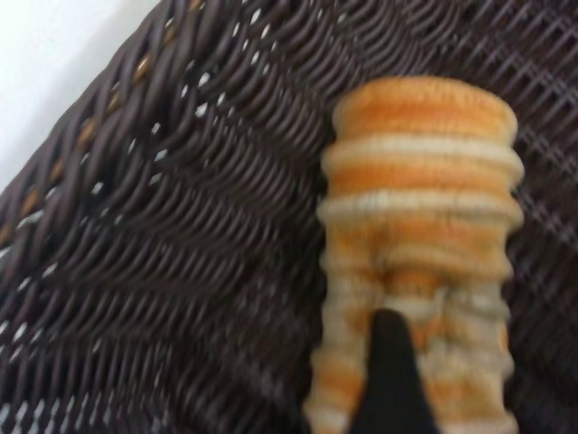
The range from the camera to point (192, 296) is 0.23 m.
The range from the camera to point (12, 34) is 0.25 m.
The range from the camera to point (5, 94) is 0.25 m.
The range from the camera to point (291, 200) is 0.23 m.
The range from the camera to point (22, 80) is 0.25 m.
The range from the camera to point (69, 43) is 0.25 m.
